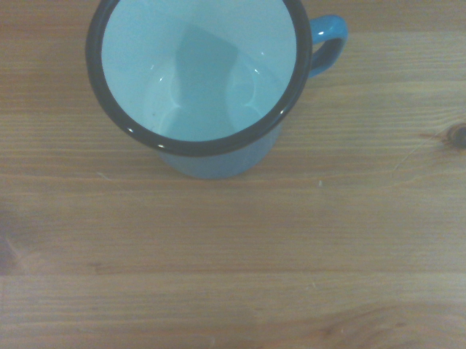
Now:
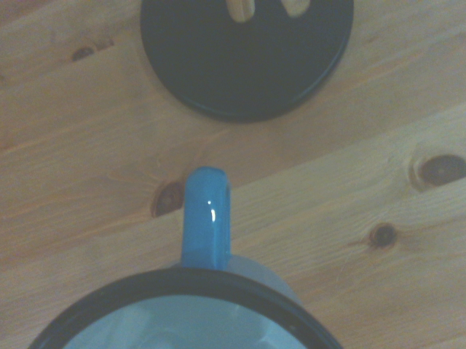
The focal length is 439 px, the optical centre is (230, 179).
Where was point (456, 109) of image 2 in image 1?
out of view
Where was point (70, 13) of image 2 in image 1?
out of view
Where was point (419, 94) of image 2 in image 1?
out of view
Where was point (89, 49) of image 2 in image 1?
out of view
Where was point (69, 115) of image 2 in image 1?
out of view
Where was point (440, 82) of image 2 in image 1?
out of view
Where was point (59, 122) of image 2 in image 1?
out of view
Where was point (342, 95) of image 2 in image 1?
out of view
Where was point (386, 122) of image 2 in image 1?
out of view
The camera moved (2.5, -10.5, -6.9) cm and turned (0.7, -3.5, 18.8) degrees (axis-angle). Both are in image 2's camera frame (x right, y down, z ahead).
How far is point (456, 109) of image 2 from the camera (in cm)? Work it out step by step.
Match in image 1: out of view, so can't triangulate
Depth: about 31.9 cm
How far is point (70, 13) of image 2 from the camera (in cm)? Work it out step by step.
Match in image 1: out of view, so can't triangulate
Depth: about 38.0 cm
